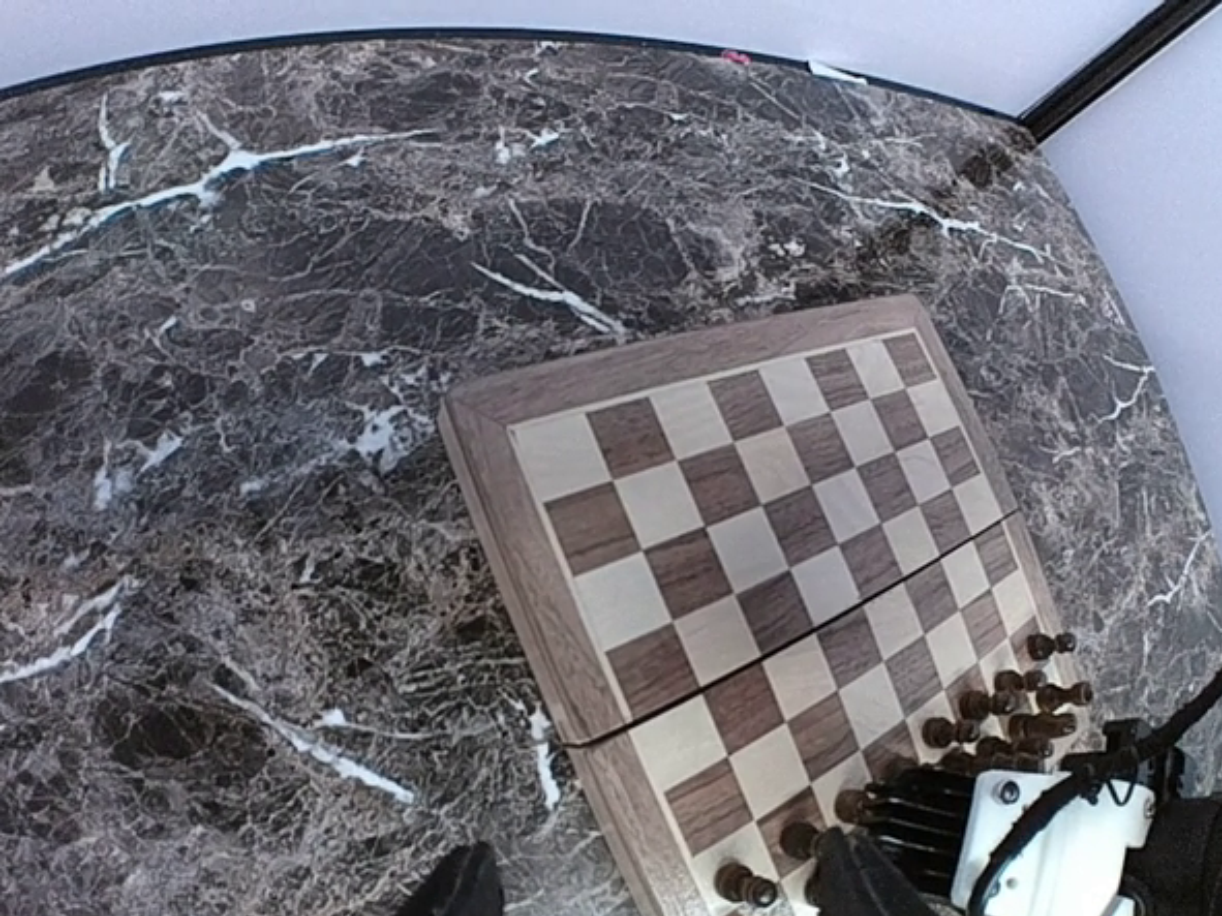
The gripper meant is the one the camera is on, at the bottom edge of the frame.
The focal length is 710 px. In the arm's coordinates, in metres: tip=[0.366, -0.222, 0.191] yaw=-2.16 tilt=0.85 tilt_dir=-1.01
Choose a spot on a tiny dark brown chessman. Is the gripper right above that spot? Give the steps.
Tiny dark brown chessman: pixel (737, 883)
Spot straight below the gripper: (460, 788)
Error right in the image ≈ 0.098 m
Error up in the image ≈ -0.039 m
Image right, in the arm's axes = (cos(yaw), sin(yaw)) = (cos(-2.16), sin(-2.16)) = (-0.556, -0.831)
Image up, in the arm's axes = (-sin(yaw), cos(yaw)) = (0.831, -0.556)
Move = error right * image right + error up * image up = 0.098 * (-0.556, -0.831) + (-0.039) * (0.831, -0.556) = (-0.087, -0.060) m
Goal = tip + move = (0.366, -0.222) + (-0.087, -0.060) = (0.279, -0.282) m
Distance to move = sqrt((-0.087)^2 + (-0.060)^2) = 0.106 m
Lined up (within 0.02 m)? 0.106 >= 0.02, so no
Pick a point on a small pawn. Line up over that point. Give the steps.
Small pawn: pixel (1055, 697)
Spot straight below the gripper: (460, 788)
Error right in the image ≈ 0.305 m
Error up in the image ≈ 0.024 m
Image right, in the arm's axes = (cos(yaw), sin(yaw)) = (cos(-2.16), sin(-2.16)) = (-0.556, -0.831)
Image up, in the arm's axes = (-sin(yaw), cos(yaw)) = (0.831, -0.556)
Move = error right * image right + error up * image up = 0.305 * (-0.556, -0.831) + 0.024 * (0.831, -0.556) = (-0.150, -0.267) m
Goal = tip + move = (0.366, -0.222) + (-0.150, -0.267) = (0.216, -0.489) m
Distance to move = sqrt((-0.150)^2 + (-0.267)^2) = 0.306 m
Lined up to begin with (within 0.02 m)? 0.306 >= 0.02, so no
